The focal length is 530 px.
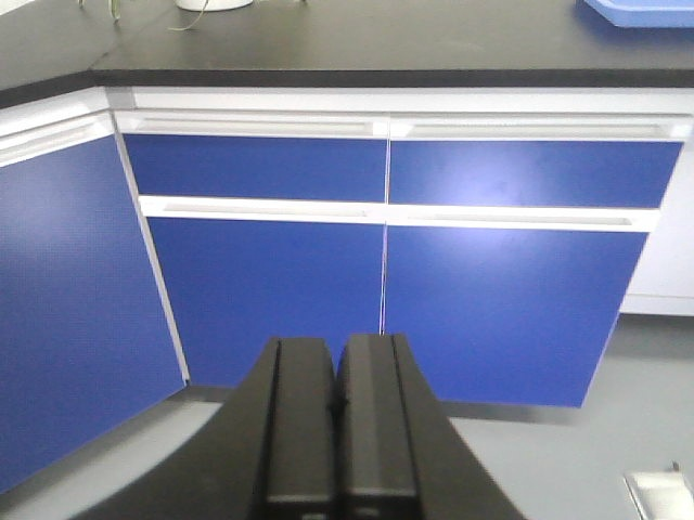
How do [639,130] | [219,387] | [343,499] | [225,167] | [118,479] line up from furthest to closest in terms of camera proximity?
1. [219,387]
2. [118,479]
3. [225,167]
4. [639,130]
5. [343,499]

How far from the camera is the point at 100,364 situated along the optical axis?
925mm

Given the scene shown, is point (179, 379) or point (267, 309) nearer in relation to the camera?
point (267, 309)

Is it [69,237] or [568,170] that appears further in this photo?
[69,237]

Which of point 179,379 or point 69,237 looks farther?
point 179,379

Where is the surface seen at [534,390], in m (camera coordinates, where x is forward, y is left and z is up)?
(0.995, -0.364, -0.280)

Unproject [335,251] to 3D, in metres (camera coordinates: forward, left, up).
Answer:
(0.848, 0.001, -0.020)

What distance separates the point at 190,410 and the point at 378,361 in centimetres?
113.0

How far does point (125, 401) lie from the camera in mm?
1000

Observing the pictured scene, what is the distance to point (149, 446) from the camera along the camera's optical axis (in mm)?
1069

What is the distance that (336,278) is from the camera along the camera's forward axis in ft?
2.89

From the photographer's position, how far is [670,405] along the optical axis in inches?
44.18

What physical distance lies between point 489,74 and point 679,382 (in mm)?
918

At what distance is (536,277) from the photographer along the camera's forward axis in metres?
0.84

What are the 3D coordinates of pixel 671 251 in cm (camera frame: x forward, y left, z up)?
(119.1, -73.8, -2.7)

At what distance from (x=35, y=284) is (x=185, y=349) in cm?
32.0

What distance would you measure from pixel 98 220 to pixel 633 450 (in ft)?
3.46

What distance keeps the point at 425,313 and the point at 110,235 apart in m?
0.52

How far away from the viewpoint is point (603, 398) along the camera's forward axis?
3.752ft

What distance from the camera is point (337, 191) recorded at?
2.574 feet

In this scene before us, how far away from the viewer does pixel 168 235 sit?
2.835 ft

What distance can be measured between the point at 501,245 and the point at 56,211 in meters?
0.65

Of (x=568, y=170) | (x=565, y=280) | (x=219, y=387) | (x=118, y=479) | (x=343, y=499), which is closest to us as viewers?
(x=343, y=499)
